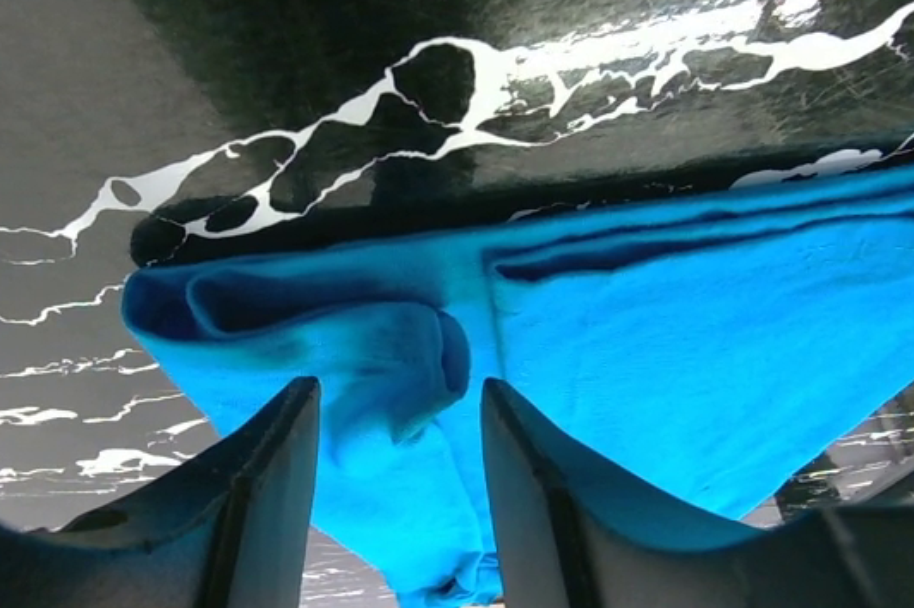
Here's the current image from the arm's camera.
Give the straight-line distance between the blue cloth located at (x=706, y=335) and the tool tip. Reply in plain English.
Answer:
The fingertips are 9.2 centimetres from the blue cloth located at (x=706, y=335).
